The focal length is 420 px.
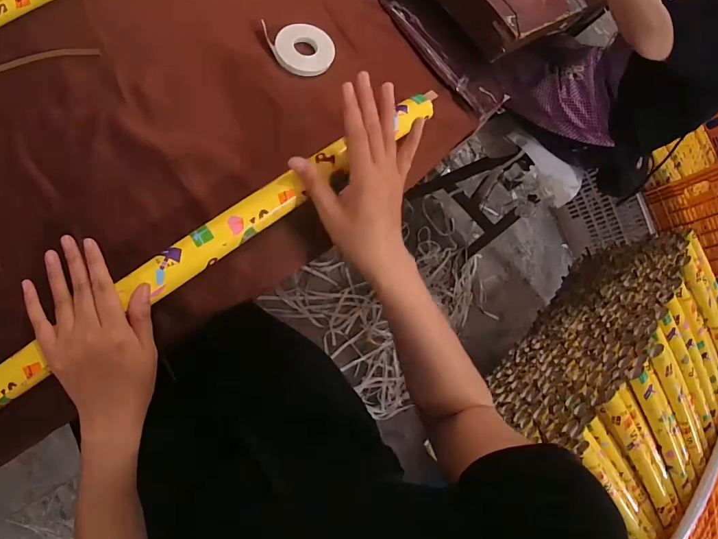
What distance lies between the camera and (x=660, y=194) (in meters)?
1.148

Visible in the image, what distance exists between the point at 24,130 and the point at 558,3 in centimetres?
71.1

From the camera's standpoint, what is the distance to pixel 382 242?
1.137 ft

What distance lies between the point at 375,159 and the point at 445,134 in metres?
0.168

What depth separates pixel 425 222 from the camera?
1.331m

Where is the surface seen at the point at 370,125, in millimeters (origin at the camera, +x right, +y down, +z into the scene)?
(11, -115, 328)

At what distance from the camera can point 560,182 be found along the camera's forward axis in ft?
2.831

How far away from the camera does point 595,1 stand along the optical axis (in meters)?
0.563

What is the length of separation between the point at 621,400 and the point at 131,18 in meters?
0.808

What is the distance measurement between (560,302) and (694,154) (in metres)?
0.987

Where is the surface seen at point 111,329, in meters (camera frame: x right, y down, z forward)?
(-0.175, 0.049, 0.264)

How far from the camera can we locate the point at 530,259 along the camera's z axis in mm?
1470

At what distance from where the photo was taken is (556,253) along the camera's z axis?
1.547 metres

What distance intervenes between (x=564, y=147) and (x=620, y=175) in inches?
6.34

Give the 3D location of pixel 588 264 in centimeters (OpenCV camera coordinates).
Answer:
(58.3, 0.4, 95.4)

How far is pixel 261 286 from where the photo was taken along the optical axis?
376 millimetres

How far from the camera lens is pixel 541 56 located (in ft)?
2.687

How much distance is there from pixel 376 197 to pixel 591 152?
0.754 m
